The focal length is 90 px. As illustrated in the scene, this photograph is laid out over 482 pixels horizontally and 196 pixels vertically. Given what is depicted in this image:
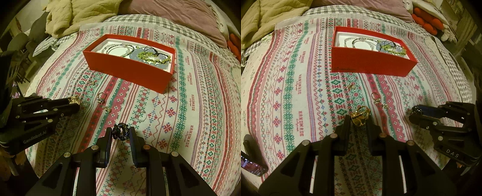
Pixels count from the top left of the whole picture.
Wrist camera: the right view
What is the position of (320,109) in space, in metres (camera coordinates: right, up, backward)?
(-0.059, -0.023, -0.136)

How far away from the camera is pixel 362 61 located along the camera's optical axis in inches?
6.12

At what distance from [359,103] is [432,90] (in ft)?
0.772

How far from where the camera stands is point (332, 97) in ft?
0.487

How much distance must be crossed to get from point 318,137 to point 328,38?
0.241 m

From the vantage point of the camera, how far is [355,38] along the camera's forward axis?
0.182 m

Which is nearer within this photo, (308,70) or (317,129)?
(317,129)

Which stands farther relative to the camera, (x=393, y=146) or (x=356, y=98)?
(x=356, y=98)

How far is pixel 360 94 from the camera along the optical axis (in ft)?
0.533

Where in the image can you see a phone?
(251, 164)

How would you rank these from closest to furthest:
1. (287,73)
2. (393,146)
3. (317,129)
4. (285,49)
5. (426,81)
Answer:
1. (393,146)
2. (317,129)
3. (287,73)
4. (285,49)
5. (426,81)

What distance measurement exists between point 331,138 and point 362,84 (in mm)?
117

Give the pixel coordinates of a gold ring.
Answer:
[359, 115]

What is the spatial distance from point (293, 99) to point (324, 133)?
0.079 meters

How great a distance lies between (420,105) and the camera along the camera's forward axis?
0.447 ft

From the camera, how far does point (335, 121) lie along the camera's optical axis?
133 millimetres

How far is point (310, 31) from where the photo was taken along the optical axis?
0.785 feet

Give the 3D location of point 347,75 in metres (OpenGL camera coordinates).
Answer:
(-0.018, 0.037, -0.172)

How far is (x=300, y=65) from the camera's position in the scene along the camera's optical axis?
0.159 metres

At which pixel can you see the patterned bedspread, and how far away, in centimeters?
(290,93), 13.5 centimeters
